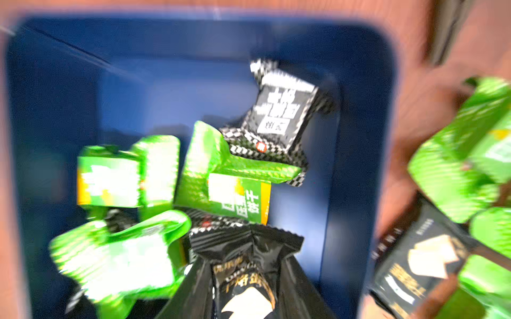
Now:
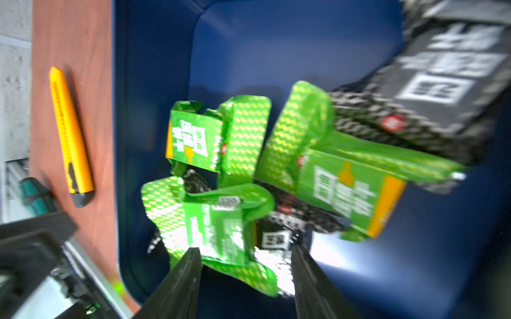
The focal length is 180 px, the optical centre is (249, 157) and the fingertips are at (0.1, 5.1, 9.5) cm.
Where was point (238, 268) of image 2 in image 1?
[167, 288]
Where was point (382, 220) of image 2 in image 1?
[266, 213]
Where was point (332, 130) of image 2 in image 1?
[228, 155]
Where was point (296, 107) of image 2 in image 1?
[199, 141]
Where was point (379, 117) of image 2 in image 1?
[254, 143]
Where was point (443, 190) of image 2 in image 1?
[299, 184]
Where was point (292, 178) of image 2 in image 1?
[207, 197]
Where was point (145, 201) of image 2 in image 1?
[56, 256]
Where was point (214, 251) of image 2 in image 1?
[143, 281]
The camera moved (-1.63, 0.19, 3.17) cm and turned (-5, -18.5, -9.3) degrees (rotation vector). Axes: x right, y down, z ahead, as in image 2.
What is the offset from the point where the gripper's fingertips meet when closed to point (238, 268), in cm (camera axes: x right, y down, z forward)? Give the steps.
In image 1: (167, 288)
Lens distortion: small
With the camera's turn undone = (167, 288) rotated by (5, 18.5, 9.3) degrees = (217, 246)
Disparity in y = 246 - 268 = -22 px
Pixels from centre = 246 - 157 = 89 px
Depth = (focal length * move down - pixels from centre * move ahead) / disparity = (180 * 0.19 - 89 * 3.17) / (-22) = (34.2 - 282.13) / (-22) = -247.93 / (-22) = 11.3 cm
Right of the camera ~ -0.7 cm
Down from the camera ~ 6.5 cm
Offset = (right, down, depth) - fingertips = (-0.7, 6.5, 11.3) - (0.1, 5.1, 9.5) = (-0.8, 1.4, 1.8) cm
Would closing now pinch that exact spot? no
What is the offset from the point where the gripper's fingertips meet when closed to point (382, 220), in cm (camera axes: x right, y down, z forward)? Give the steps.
In image 1: (266, 213)
Lens distortion: small
With the camera's turn undone = (266, 213) rotated by (5, 18.5, 9.3) degrees = (318, 207)
Disparity in x = 318 - 382 = -64 px
Pixels from centre = 318 - 249 = 69 px
Depth = (focal length * move right - pixels from centre * move ahead) / disparity = (180 * (-1.63) - 69 * 3.17) / (-64) = (-293.4 - 218.73) / (-64) = -512.13 / (-64) = 8.0 cm
Right of the camera ~ 6.0 cm
Down from the camera ~ 2.6 cm
Offset = (right, down, depth) - fingertips = (6.0, 2.6, 8.0) - (0.1, 5.1, 9.5) = (5.9, -2.5, -1.5) cm
Would closing now pinch that exact spot? no
